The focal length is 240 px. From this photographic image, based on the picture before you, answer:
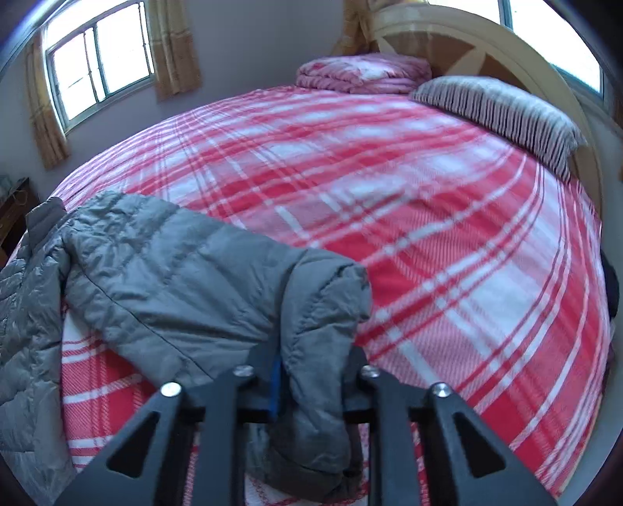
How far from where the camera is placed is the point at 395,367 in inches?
4.96

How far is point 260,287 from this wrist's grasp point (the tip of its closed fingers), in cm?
3.8

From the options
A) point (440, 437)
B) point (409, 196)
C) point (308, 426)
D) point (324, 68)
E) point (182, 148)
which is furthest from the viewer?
point (324, 68)

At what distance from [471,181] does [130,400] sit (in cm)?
43.6

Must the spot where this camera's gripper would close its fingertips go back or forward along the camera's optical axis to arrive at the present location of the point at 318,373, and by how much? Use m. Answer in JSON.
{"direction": "back", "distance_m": 0.042}

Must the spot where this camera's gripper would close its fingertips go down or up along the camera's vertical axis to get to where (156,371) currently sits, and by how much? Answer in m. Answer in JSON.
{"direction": "down", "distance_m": 0.026}

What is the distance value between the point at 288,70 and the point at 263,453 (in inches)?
100.39

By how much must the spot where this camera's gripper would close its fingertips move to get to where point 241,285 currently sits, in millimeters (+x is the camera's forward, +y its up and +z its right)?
(14, 26, -39)

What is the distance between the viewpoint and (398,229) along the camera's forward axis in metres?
0.20

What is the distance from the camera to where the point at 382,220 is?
0.21 m

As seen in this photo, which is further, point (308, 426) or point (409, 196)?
point (409, 196)

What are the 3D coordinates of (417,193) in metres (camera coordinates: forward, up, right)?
(0.237, 0.083, 0.126)

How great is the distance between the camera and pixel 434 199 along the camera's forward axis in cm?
22.9

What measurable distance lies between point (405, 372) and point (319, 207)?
16.5cm

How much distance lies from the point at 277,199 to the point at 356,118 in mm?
363

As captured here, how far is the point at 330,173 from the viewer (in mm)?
273

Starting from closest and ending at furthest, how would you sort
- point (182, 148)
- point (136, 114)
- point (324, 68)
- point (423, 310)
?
point (423, 310), point (182, 148), point (324, 68), point (136, 114)

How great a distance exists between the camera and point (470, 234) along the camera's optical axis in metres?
0.19

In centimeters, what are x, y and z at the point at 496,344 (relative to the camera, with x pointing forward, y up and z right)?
(12.1, -5.3, 13.3)

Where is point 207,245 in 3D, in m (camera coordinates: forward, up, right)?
(0.171, 0.017, -0.073)

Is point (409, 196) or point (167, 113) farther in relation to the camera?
point (167, 113)

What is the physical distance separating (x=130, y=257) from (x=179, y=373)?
130 mm

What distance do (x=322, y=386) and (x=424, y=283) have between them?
11.7 centimetres

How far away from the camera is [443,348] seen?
0.13 meters

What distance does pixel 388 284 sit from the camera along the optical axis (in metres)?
0.16

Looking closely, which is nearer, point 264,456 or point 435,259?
point 264,456

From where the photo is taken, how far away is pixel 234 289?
5.68 inches
